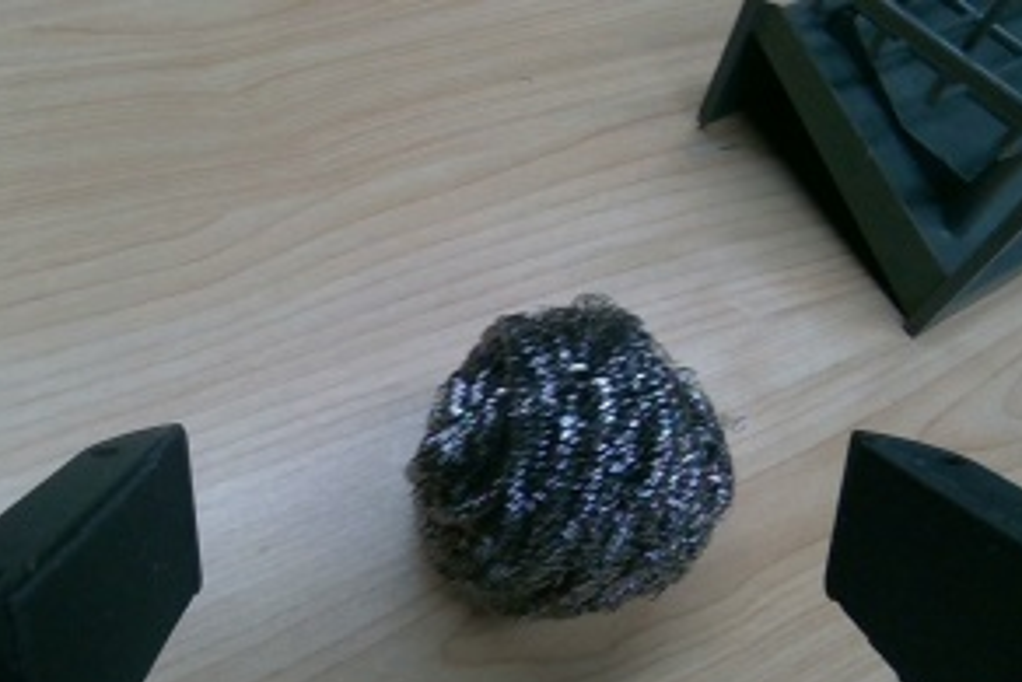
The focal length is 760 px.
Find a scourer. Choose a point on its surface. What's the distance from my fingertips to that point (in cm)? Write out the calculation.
Where the fingertips would meet: pixel (506, 470), depth ≈ 11.4 cm
Scourer: pixel (568, 459), depth ≈ 12.3 cm
Forward = object depth − fingertip depth = 12.3 − 11.4 = 0.9 cm
Right of the fingertips ≈ 1.1 cm
Down from the fingertips ≈ -0.1 cm
Distance = √(forward² + right² + down²) = √(0.9² + 1.1² + (-0.1)²) = 1.4 cm
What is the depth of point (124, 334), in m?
0.186
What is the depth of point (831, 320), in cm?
20.7
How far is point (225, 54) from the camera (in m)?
0.239
